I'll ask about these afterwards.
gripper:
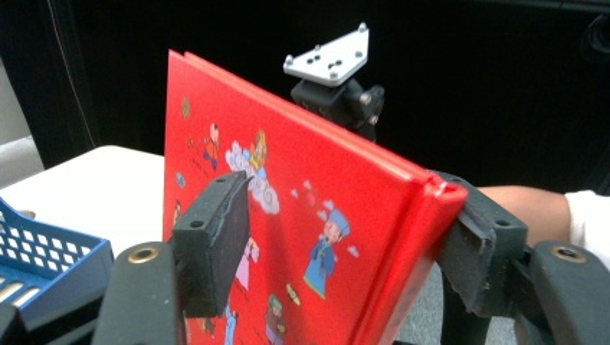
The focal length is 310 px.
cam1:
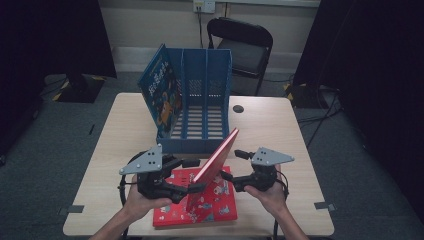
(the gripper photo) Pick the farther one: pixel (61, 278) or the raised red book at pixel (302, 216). Pixel (61, 278).
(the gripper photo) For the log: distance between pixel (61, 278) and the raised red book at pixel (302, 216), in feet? About 0.9 ft.
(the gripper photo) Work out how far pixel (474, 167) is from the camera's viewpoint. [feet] About 4.2 ft.
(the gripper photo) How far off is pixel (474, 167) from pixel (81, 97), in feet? About 5.6 ft.
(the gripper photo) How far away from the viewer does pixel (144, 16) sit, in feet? About 4.3 ft.
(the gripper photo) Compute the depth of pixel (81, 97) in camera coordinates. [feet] About 4.4 ft.
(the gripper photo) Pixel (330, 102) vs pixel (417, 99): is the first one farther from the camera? No.
